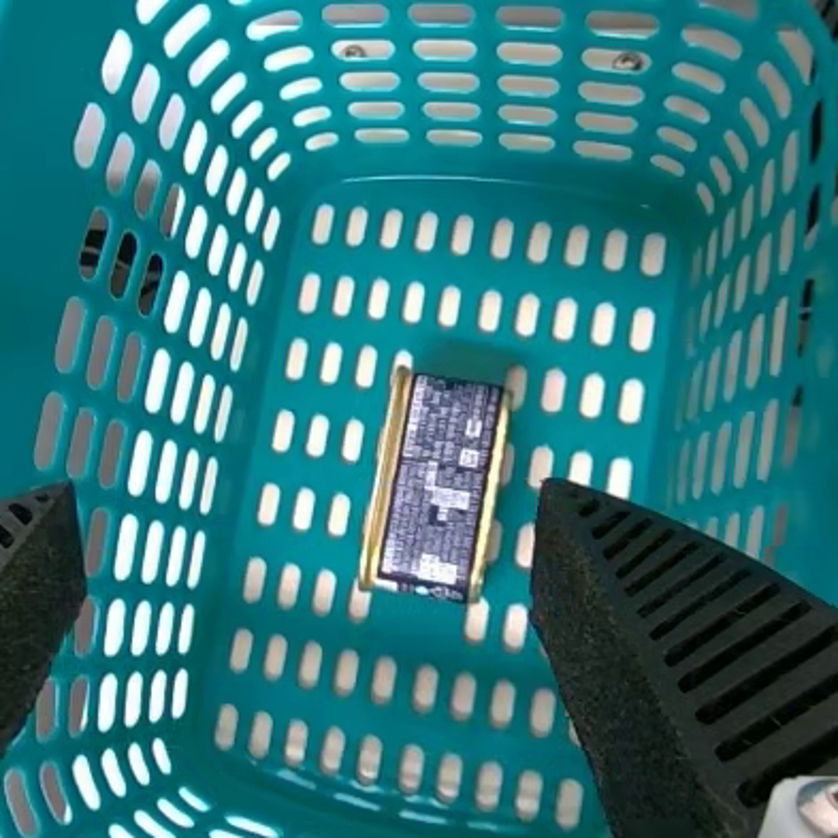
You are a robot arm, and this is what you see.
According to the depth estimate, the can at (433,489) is 345 mm from the camera.
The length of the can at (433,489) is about 91 mm.
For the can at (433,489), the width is 50 mm.
